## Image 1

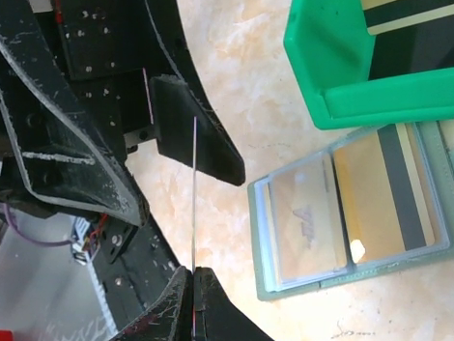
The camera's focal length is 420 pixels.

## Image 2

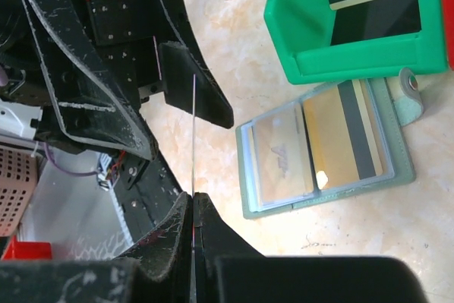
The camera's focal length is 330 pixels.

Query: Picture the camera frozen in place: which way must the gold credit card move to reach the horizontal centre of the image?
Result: left
